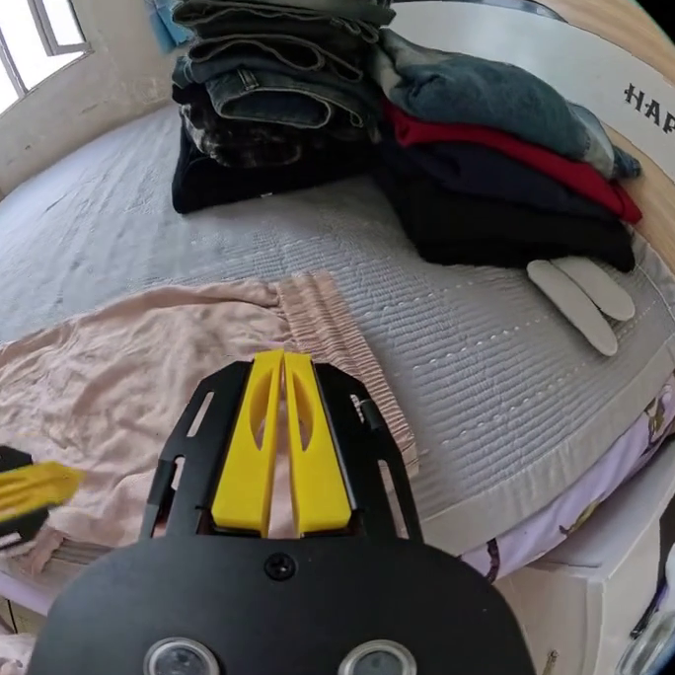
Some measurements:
- The spot at (298, 374) vs the spot at (223, 354): is the first one nearer the camera? Yes or no?
- yes
- What's the camera depth reading for the spot at (85, 301)?
- 11.8 inches
- What's the distance between the spot at (223, 354) and the spot at (298, 374)?
- 4.8 inches
- I want to know how far the spot at (272, 262) is from the camera.
- 12.9 inches
- The spot at (85, 301) to the spot at (219, 165), how far?
- 11.7 inches
- Seen from the camera, which is farther off, the spot at (303, 203) or the spot at (104, 434)?
- the spot at (303, 203)
